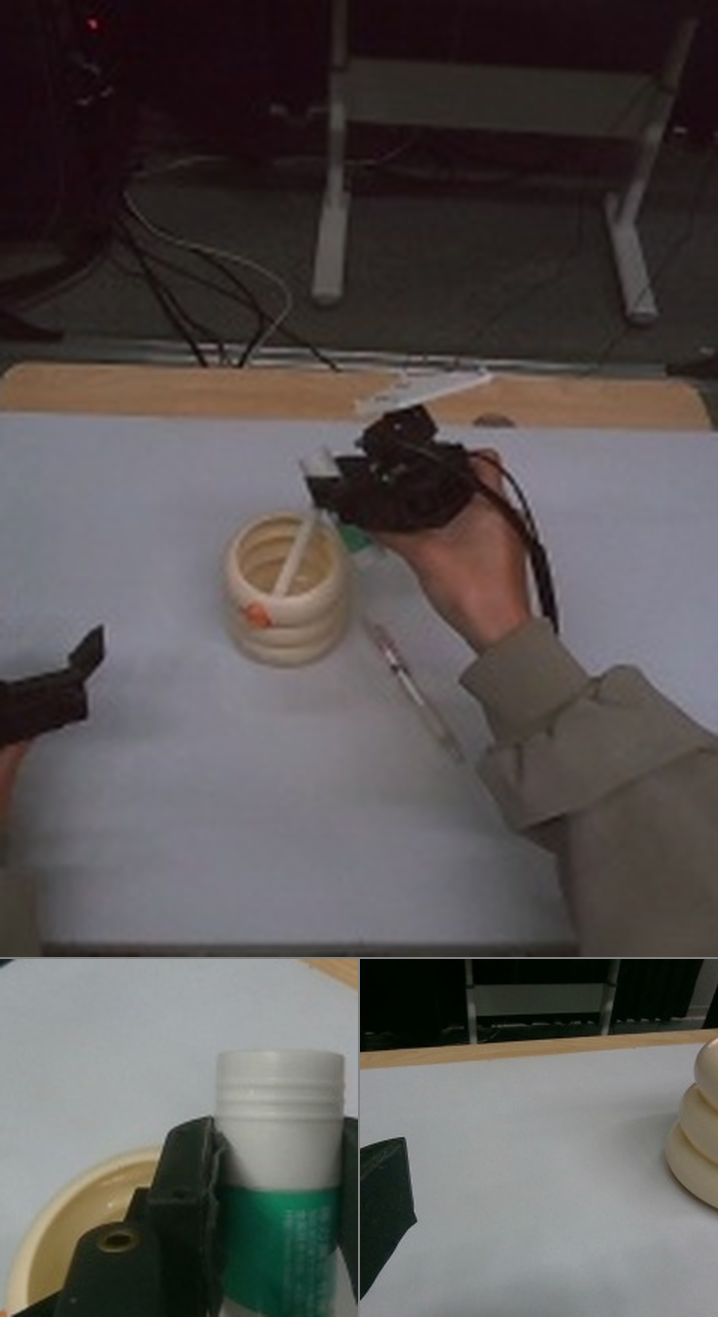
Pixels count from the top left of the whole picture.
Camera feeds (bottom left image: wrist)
Query: Find the depth of the glue stick seen at (x=277, y=1206). Reply in plain English.
Result: It's roughly 0.079 meters from the lens.
Query: What's the camera's distance to pixel (x=301, y=1211)? Reply in plain English.
Result: Estimated at 0.079 meters.
Query: Please identify which of pixel (x=194, y=1311) and pixel (x=187, y=990) is nearest the camera. Reply in plain English.
Result: Looks like pixel (x=194, y=1311).
Query: the depth at pixel (x=150, y=1022)? Reply in plain English.
Result: About 0.369 meters from the camera.
